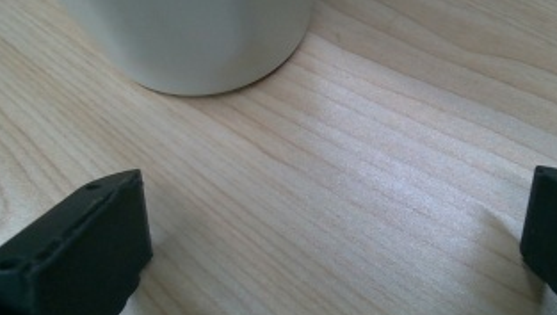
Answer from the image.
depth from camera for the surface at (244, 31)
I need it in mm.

It's 96 mm away.

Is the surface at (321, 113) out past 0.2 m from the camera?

no

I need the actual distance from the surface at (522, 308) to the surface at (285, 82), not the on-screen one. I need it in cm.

My estimate is 8.6 cm.

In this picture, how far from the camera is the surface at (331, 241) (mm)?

96 mm or so.

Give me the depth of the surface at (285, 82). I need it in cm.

About 11.8 cm from the camera.

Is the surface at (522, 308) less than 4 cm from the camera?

no

